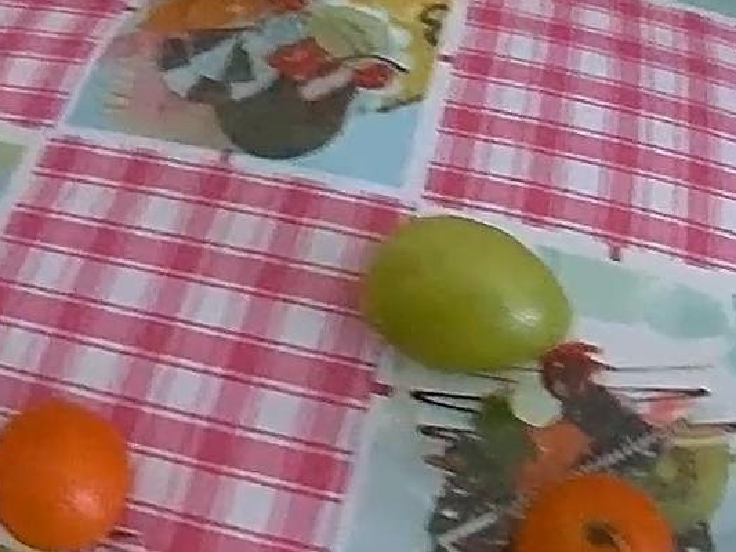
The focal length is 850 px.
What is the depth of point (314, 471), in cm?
21.2
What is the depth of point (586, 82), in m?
0.280
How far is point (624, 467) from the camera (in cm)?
21.7
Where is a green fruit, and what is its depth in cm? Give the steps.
Position in the image: (459, 291)
Endpoints: (371, 266), (566, 331)
Span in pixels = sqrt((566 - 371)**2 + (331 - 266)**2) = 206 px
Actual span ~ 5.2 cm
Distance = focal length * actual span / span in pixels = 850 * 5.2 / 206 = 21.5 cm
